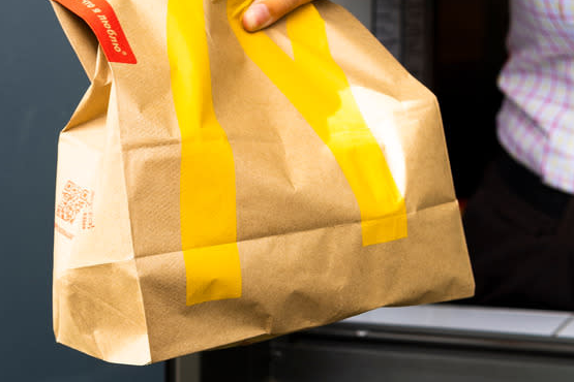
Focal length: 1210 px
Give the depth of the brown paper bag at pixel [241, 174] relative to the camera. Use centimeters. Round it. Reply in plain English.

The brown paper bag at pixel [241, 174] lies at roughly 75 cm from the camera.

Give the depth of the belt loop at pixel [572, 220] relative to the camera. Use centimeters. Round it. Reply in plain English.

The belt loop at pixel [572, 220] lies at roughly 112 cm from the camera.

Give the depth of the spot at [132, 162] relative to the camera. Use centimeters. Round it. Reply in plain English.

The spot at [132, 162] lies at roughly 71 cm from the camera.

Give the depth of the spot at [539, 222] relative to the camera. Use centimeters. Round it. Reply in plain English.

The spot at [539, 222] lies at roughly 115 cm from the camera.

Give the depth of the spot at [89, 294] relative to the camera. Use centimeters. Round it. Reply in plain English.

The spot at [89, 294] lies at roughly 72 cm from the camera.

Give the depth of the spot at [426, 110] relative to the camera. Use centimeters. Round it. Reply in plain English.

The spot at [426, 110] lies at roughly 82 cm from the camera.

